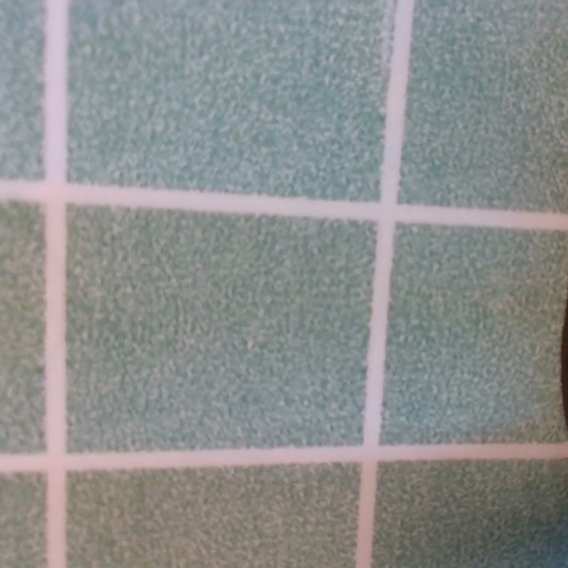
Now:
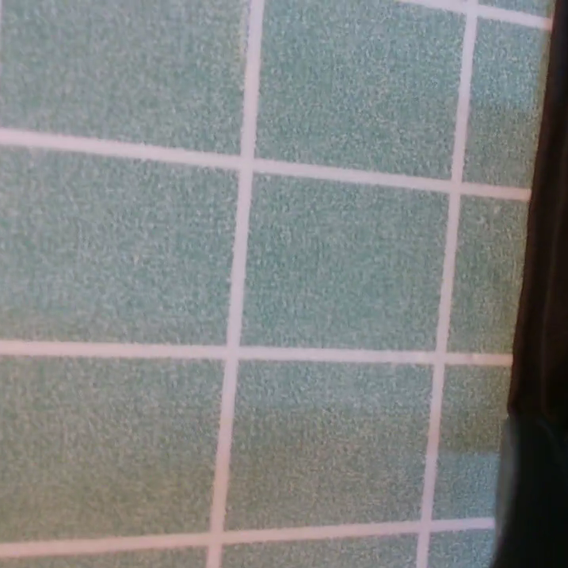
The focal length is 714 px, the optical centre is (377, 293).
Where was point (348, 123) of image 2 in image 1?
[521, 150]
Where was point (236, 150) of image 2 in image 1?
[374, 195]
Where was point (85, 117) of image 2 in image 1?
[183, 164]
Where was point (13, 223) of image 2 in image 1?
[97, 306]
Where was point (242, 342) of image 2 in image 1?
[382, 440]
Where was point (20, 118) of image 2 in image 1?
[98, 168]
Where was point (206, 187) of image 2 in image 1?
[335, 246]
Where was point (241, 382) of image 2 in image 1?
[381, 489]
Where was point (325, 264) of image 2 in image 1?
[487, 337]
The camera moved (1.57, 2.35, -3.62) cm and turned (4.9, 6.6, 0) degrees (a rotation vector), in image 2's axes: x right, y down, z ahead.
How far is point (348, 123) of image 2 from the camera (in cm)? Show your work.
In image 1: (521, 150)
Lens distortion: small
With the camera's turn undone = (521, 150) rotated by (-4.9, -6.6, 0) degrees = (436, 214)
Disparity in y = 214 - 123 = 91 px
Pixels from centre = 214 - 293 = -79 px
Depth = (focal length * move down - pixels from centre * move ahead) / disparity = (714 * 2.35 - (-79) * (-3.62)) / 91 = (1677.9 - 285.98) / 91 = 1391.92 / 91 = 15.3 cm
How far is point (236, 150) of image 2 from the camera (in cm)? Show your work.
In image 1: (374, 195)
Lens distortion: small
With the camera's turn undone = (374, 195) rotated by (-4.9, -6.6, 0) degrees = (292, 256)
Disparity in y = 256 - 150 = 106 px
Pixels from centre = 256 - 293 = -37 px
Depth = (focal length * move down - pixels from centre * move ahead) / disparity = (714 * 2.35 - (-37) * (-3.62)) / 106 = (1677.9 - 133.94) / 106 = 1543.96 / 106 = 14.6 cm
